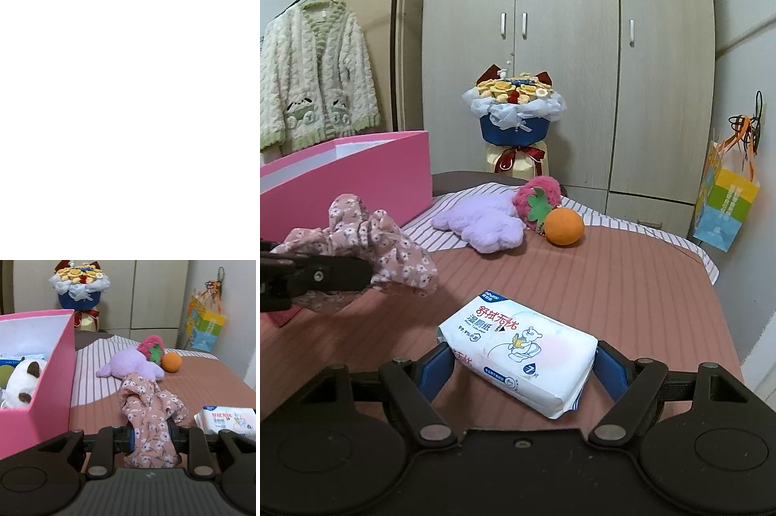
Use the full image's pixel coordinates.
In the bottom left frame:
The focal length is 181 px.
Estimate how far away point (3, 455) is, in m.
0.10
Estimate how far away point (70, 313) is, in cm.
31.5
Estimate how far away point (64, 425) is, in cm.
18.4
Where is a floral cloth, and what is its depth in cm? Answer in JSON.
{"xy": [147, 411], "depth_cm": 12.6}
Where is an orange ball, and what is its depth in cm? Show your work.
Position in the image: (172, 362)
Edges: (160, 362), (182, 362)
Size in the image = 182 − 160 = 22 px
Physical size ≈ 4.5 cm
Depth = focal length × physical size / size in the image = 181 × 4.5 / 22 = 37.0 cm
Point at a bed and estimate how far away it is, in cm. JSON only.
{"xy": [208, 382], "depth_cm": 36.0}
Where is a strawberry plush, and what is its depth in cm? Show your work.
Position in the image: (151, 348)
Edges: (145, 339), (161, 357)
Size in the image = √((161 − 145)² + (357 − 339)²) = 24 px
Physical size ≈ 5.0 cm
Depth = focal length × physical size / size in the image = 181 × 5.0 / 24 = 37.7 cm
